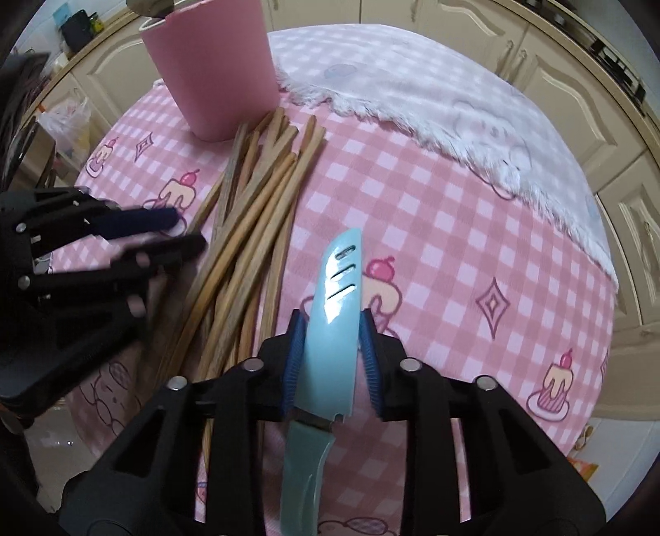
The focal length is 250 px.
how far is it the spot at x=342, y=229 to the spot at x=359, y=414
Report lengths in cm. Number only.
10.0

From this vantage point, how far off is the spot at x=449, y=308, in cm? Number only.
12.6

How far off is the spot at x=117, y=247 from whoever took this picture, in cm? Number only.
14.1

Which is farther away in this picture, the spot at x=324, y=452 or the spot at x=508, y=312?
spot at x=508, y=312

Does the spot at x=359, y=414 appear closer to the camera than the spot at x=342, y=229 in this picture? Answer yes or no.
Yes

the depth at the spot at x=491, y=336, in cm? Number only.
12.0

